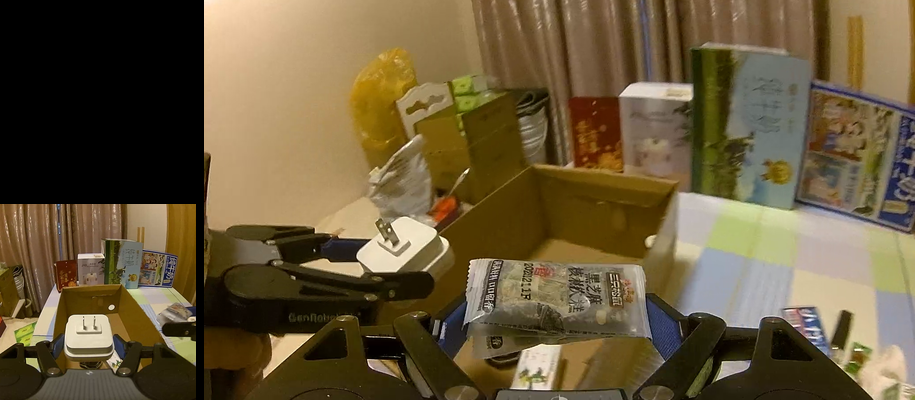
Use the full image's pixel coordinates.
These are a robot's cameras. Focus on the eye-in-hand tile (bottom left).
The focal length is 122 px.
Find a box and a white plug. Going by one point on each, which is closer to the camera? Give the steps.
Box: pixel (133, 307), depth: about 34.4 cm
White plug: pixel (88, 336), depth: about 13.3 cm
Depths: 13.3 < 34.4
Closer to the camera: white plug
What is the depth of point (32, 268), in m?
1.438
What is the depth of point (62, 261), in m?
0.561
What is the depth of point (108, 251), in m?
0.541
